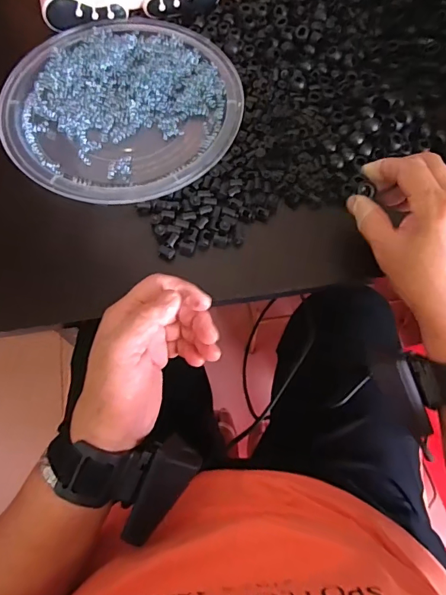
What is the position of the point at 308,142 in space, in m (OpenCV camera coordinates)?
(0.084, -0.154, 0.406)

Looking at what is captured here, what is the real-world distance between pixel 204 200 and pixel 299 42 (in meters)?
0.22

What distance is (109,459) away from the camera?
0.29 metres

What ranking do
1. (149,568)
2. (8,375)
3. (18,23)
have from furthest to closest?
(8,375)
(18,23)
(149,568)

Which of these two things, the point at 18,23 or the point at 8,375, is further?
the point at 8,375

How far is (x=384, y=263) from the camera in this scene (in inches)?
12.54

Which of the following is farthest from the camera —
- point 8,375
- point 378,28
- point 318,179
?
point 8,375

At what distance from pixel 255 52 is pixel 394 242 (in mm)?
286

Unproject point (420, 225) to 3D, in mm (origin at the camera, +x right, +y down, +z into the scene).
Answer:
(139, -52, 295)

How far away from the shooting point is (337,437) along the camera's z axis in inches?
19.26

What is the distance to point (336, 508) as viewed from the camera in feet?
1.18

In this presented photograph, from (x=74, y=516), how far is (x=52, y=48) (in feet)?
1.46

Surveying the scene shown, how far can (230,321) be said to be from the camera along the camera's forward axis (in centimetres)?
94.2

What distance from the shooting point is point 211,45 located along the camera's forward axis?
17.66 inches

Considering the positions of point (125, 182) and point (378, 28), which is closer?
point (125, 182)

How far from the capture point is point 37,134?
41.5cm

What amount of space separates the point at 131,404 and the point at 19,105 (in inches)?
12.86

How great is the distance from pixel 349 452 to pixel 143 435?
0.26 metres

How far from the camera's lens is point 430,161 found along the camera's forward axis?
307mm

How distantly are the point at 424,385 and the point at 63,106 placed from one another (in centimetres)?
42.0

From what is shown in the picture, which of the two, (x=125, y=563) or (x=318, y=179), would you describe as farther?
(x=318, y=179)

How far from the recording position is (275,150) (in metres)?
0.40

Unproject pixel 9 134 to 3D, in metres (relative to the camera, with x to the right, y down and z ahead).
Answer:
(-0.204, -0.159, 0.402)
